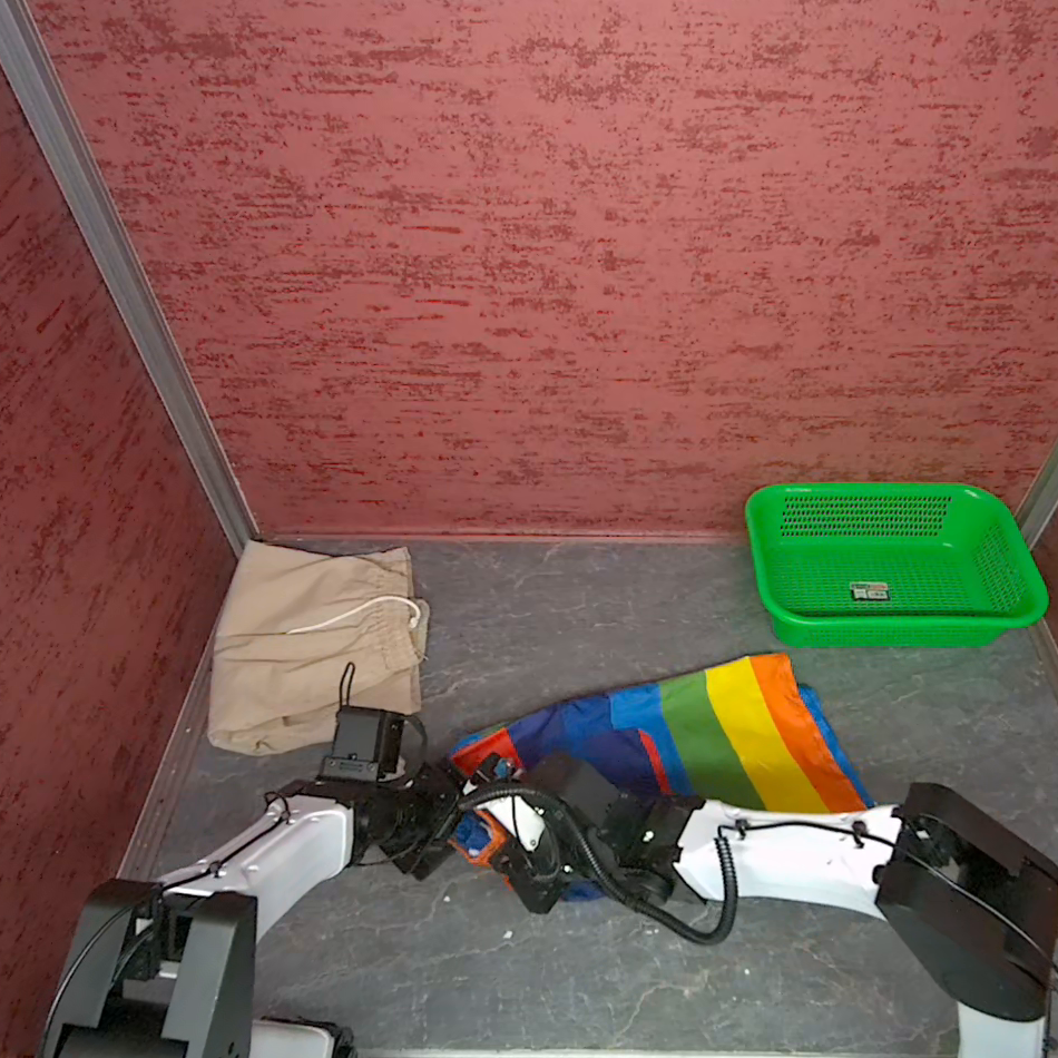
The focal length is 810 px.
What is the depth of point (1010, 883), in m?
0.508
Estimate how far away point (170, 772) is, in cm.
103.6
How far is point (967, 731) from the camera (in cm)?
103.6
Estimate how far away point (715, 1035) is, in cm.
80.4
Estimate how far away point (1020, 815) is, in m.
0.959
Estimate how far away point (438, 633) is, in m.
1.123
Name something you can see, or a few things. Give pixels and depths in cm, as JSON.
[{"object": "green plastic basket", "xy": [938, 567], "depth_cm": 121.2}]
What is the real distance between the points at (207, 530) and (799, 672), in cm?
86.3
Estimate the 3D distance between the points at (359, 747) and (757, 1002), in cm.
47.6
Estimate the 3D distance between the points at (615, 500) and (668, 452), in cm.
12.2
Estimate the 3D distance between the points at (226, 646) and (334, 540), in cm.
24.4
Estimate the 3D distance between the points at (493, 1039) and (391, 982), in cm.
12.2
